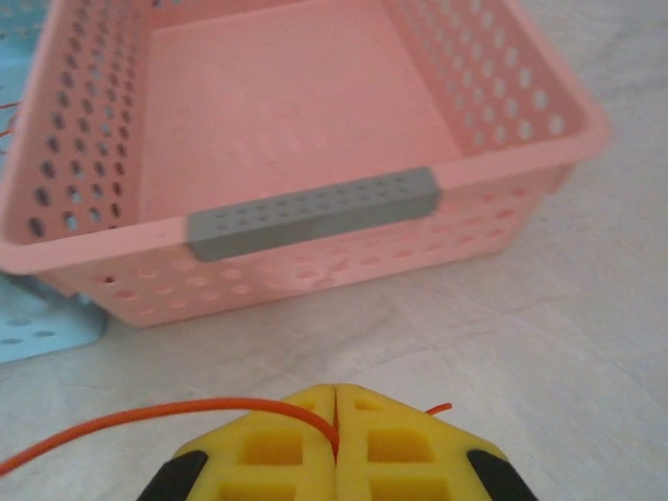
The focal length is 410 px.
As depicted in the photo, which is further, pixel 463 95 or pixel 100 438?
pixel 463 95

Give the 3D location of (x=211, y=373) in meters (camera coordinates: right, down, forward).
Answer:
(-0.054, 0.055, 0.187)

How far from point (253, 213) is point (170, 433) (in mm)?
111

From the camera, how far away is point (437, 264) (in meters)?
0.21

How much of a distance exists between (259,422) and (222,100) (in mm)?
255

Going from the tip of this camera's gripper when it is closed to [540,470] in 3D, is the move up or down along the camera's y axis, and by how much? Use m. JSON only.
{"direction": "down", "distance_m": 0.049}

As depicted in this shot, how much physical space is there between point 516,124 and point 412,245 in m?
0.07

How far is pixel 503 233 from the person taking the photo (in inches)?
7.36

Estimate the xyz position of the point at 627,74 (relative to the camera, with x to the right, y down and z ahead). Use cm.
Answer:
(19.7, -11.7, 26.9)

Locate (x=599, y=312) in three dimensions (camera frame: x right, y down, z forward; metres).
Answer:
(0.124, 0.028, 0.187)

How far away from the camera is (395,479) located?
5.9 cm

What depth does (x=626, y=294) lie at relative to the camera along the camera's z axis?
19.0 centimetres

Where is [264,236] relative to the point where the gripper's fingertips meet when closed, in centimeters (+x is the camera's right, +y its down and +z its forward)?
(-2.2, -4.0, 3.6)

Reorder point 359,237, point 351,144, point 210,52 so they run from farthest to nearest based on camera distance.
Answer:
point 210,52
point 351,144
point 359,237

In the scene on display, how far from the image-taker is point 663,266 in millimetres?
196

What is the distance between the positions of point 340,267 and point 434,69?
0.16 m

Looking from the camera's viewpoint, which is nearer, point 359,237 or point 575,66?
point 359,237

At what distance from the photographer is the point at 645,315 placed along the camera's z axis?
185 millimetres

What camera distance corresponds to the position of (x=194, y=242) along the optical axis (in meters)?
0.12

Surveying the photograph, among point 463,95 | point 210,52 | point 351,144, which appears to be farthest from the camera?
point 210,52

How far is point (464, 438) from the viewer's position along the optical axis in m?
0.07

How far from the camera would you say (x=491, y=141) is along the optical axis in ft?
0.67

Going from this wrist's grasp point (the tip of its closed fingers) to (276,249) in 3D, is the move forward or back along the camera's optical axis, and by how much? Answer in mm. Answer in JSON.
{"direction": "forward", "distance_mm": 61}

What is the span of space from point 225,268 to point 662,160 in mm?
246

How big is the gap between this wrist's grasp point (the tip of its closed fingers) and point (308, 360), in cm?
9.6

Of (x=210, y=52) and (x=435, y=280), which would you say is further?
(x=210, y=52)

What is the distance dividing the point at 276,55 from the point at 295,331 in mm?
215
